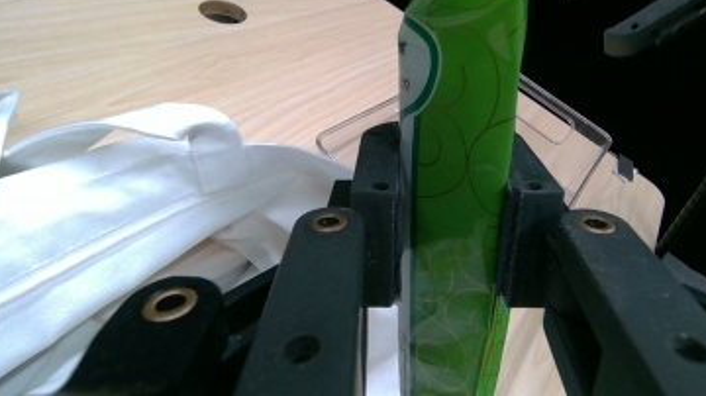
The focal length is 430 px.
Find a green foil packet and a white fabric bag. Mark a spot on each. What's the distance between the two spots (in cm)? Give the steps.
Green foil packet: at (463, 28), depth ≈ 7.5 cm
White fabric bag: at (110, 208), depth ≈ 19.1 cm
Gap across the image ≈ 15.1 cm
Depth gap = 19.1 − 7.5 = 11.6 cm
Total distance = √(gap across the image² + depth gap²) = √(15.1² + 11.6²) = 19.0 cm
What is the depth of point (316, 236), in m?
0.073
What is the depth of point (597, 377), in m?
0.061
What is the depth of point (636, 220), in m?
0.467
